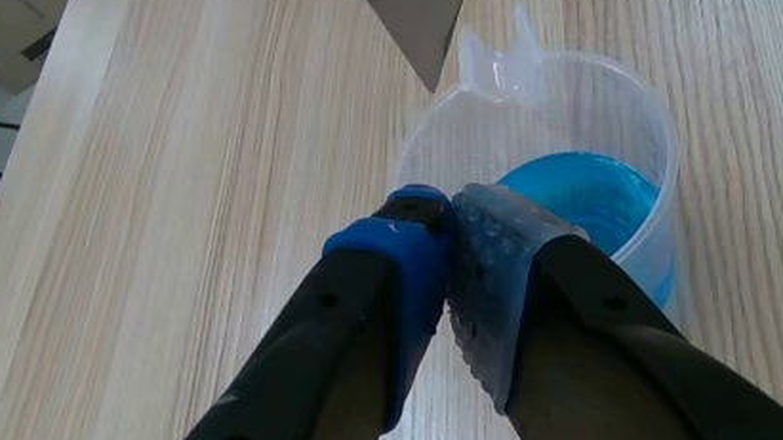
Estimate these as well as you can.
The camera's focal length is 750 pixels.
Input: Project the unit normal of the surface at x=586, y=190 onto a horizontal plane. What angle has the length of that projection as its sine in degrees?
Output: 41
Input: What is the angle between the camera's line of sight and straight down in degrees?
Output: 39
